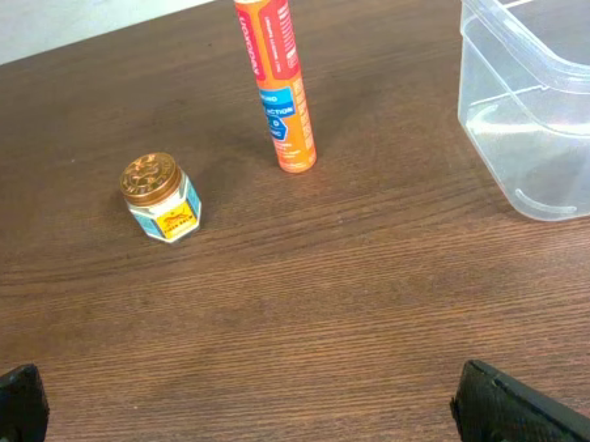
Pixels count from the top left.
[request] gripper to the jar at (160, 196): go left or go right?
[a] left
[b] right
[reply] a
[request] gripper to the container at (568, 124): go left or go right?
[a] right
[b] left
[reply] a
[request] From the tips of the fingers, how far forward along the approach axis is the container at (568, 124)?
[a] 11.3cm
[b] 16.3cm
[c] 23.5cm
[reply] a
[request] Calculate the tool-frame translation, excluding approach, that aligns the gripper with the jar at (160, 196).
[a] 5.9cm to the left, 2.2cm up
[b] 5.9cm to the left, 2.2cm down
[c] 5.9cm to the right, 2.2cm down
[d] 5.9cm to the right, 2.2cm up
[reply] b
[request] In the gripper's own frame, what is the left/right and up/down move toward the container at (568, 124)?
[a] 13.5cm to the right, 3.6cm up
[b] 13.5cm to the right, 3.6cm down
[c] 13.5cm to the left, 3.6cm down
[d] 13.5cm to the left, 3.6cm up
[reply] a
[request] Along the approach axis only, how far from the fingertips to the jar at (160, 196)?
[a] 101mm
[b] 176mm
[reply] b
